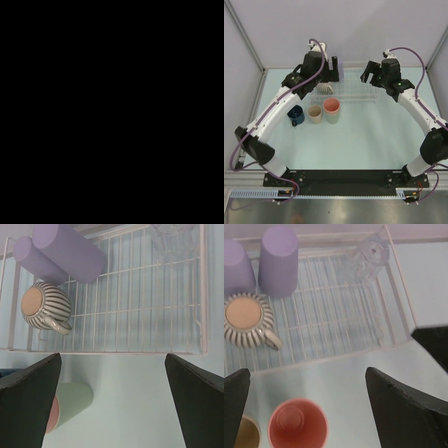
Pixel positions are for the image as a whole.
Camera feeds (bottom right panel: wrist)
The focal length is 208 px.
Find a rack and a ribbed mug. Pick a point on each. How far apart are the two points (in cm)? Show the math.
Rack: pixel (350, 320), depth ≈ 52.2 cm
Ribbed mug: pixel (244, 318), depth ≈ 35.1 cm
Offset in the image plane ≈ 21.4 cm
Depth offset = 52.2 − 35.1 = 17.1 cm
Total distance = √(offset in the image plane² + depth offset²) = √(21.4² + 17.1²) = 27.4 cm
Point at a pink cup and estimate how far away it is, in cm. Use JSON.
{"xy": [297, 429], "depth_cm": 41.0}
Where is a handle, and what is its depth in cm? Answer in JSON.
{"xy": [271, 339], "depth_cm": 37.1}
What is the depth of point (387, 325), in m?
0.538
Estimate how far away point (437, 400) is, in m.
0.087
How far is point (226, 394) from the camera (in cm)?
10.9
